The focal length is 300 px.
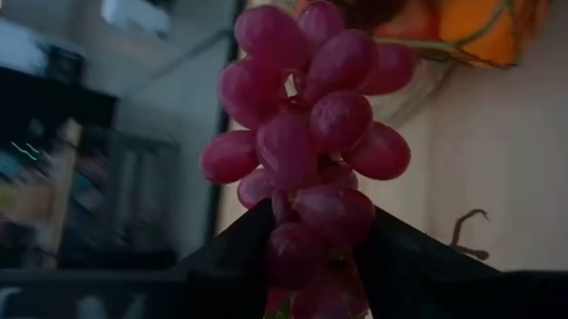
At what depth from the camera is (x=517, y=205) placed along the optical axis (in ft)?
0.798

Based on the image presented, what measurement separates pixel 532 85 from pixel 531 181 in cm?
8.1

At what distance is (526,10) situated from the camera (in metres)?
0.232

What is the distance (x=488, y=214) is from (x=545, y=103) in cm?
10.1

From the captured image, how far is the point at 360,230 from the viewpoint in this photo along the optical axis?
0.084 m

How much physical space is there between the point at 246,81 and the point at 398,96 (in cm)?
27.0

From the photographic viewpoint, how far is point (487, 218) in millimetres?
256

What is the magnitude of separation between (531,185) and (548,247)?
0.157 ft

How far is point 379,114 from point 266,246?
0.292 meters

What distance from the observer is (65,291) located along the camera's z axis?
3.5cm

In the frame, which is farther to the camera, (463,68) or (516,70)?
(463,68)

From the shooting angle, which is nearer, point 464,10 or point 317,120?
point 317,120

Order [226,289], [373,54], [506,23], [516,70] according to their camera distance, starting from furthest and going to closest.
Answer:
[516,70]
[506,23]
[373,54]
[226,289]

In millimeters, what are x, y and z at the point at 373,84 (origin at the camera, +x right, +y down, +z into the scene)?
(31, -26, 106)

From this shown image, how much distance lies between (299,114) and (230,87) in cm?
2.4

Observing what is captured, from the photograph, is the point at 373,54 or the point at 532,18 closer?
the point at 373,54

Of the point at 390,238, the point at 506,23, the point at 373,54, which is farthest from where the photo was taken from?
the point at 506,23

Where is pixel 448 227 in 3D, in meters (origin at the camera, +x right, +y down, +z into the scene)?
(0.153, 0.063, 0.277)

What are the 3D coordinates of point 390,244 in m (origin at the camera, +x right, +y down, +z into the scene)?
(0.026, 0.021, 0.073)

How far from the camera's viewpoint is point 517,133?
0.252m

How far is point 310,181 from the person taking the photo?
0.301ft

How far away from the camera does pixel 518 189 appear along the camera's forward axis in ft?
0.801

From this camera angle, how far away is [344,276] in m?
0.096
